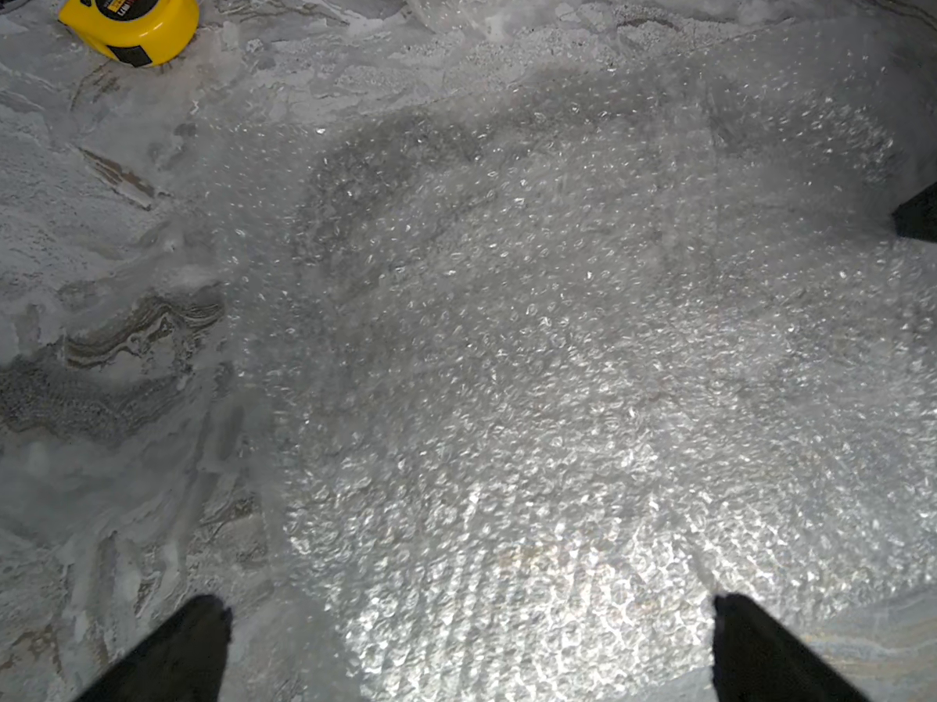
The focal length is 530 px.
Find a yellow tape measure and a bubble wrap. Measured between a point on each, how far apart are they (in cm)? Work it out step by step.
Yellow tape measure: at (134, 10), depth: about 27.5 cm
Bubble wrap: at (655, 391), depth: about 28.0 cm
Difference across the image: about 33.3 cm
Depth difference = 28.0 - 27.5 = 0.5 cm
Straight-line distance = sqrt(difference across the image^2 + depth difference^2) = sqrt(33.3^2 + 0.5^2) = 33.3 cm
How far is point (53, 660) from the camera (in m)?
0.24
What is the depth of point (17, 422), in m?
0.26
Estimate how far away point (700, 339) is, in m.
0.29
